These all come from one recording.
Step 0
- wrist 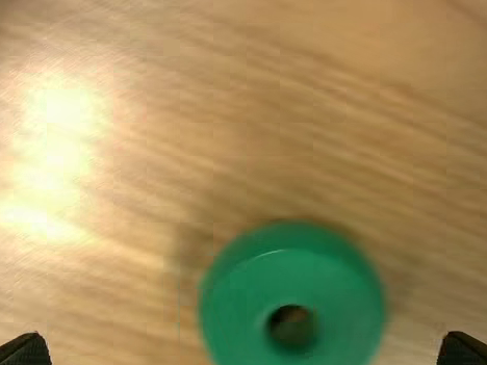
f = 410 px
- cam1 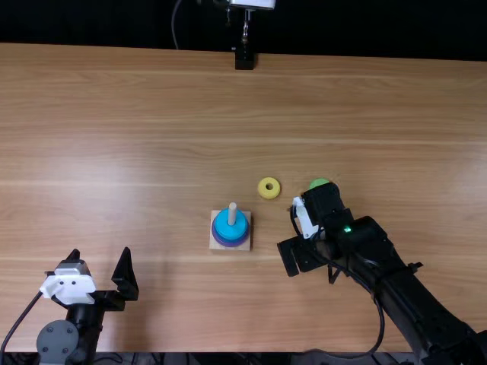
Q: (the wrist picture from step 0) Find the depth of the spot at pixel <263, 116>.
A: 0.124 m.
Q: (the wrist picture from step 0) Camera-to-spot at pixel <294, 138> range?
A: 0.125 m.
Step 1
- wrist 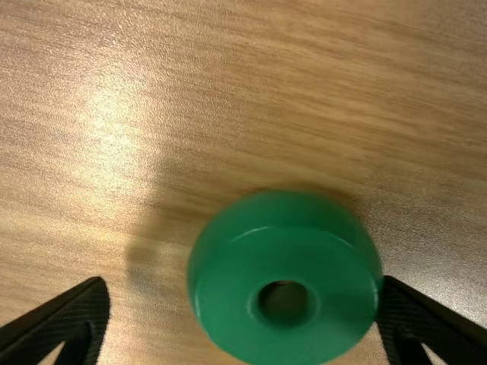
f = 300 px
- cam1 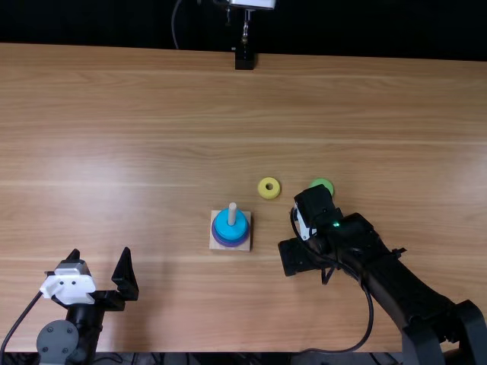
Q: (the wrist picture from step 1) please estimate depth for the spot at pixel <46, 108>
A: 0.087 m.
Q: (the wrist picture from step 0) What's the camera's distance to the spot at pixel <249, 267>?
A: 0.114 m.
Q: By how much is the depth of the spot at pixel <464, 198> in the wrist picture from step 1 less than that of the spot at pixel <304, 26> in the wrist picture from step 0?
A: 0.030 m.
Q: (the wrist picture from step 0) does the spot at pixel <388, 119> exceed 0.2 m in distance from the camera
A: No.
